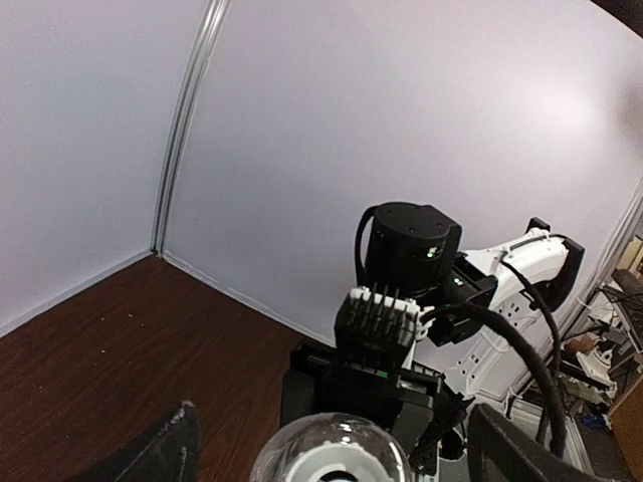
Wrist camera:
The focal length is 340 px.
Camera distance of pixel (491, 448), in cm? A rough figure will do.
Roughly 7 centimeters.
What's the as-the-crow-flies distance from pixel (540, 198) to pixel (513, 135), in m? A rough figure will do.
I'd say 0.14 meters.
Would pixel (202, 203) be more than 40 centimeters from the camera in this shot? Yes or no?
yes
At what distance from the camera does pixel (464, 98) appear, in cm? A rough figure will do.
Approximately 57 centimeters.
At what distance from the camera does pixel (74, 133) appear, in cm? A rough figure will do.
Maybe 45 centimeters.
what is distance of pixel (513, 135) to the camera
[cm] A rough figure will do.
Looks like 56 centimeters.
